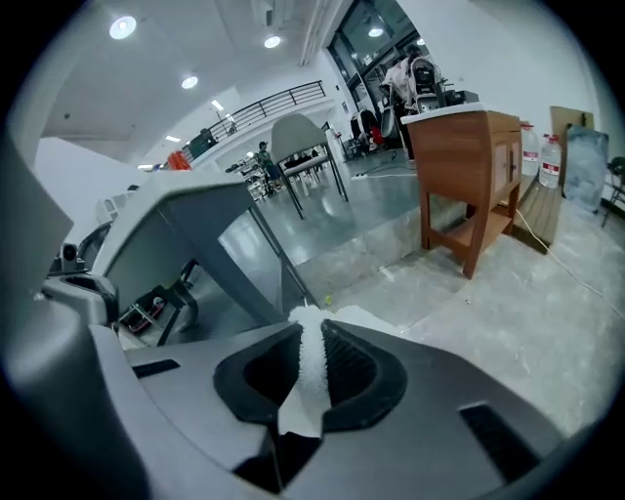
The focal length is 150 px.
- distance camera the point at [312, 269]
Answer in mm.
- 775 millimetres
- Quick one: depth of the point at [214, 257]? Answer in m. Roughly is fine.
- 0.19 metres
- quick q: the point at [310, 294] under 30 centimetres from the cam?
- no
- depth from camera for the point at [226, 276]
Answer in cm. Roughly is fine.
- 20 centimetres
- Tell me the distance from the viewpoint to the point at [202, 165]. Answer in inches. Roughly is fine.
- 173 inches
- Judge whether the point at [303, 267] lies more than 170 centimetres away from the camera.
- no
